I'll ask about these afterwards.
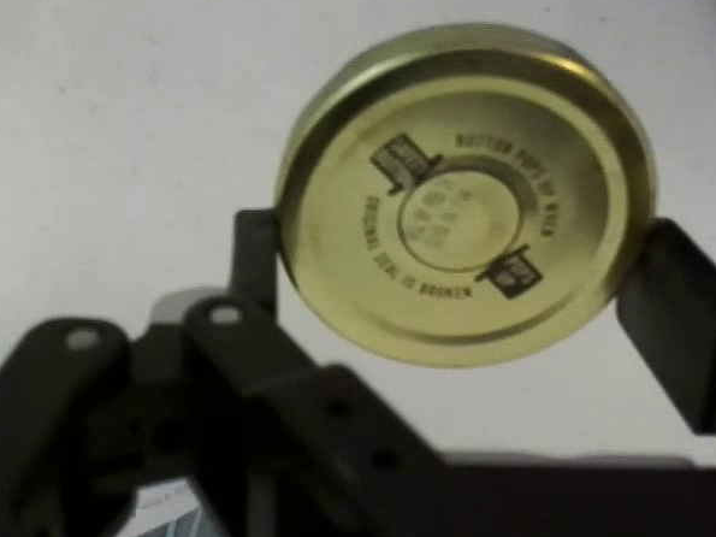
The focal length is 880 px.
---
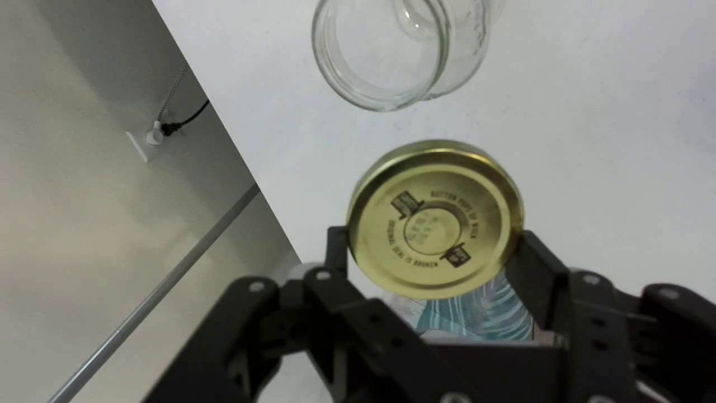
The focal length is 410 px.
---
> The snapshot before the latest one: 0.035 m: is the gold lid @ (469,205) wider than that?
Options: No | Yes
Yes
